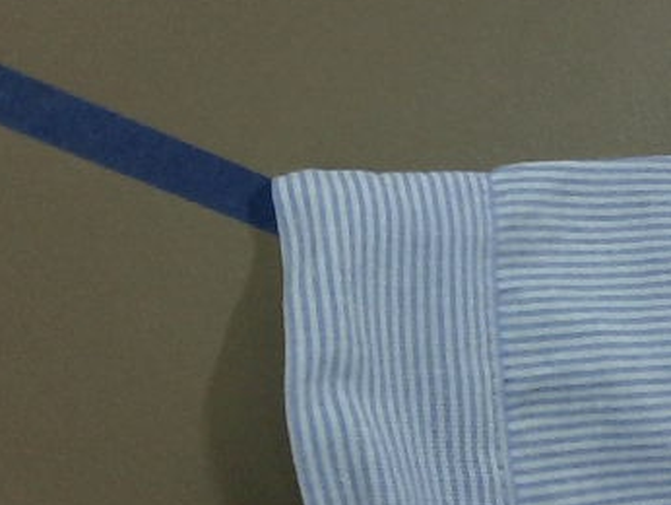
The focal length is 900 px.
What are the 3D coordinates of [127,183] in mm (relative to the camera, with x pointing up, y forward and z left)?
(12, 165, 37)

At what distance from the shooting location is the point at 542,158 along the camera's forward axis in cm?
18.6

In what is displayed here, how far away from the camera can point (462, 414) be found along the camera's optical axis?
17.3cm

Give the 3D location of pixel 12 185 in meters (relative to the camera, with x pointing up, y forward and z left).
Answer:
(0.011, 0.161, 0.054)

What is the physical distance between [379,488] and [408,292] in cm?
3.7

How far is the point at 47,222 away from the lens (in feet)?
0.53

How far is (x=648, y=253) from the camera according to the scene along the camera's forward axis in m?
0.19

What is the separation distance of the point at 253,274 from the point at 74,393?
0.04 meters

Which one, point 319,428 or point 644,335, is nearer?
point 319,428

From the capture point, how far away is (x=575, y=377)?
179mm

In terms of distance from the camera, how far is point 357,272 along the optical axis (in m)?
0.17

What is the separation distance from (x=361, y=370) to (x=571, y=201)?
58mm

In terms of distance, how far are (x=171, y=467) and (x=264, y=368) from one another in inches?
0.91

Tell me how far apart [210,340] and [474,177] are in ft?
0.20

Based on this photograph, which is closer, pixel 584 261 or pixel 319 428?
pixel 319 428

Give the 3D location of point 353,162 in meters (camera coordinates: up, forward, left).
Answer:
(0.018, 0.176, -0.004)

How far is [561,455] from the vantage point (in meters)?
0.18

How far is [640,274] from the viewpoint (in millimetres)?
187

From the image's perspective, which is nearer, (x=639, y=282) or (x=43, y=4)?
(x=43, y=4)

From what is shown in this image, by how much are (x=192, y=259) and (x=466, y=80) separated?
0.07m

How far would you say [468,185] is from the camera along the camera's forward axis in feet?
0.59
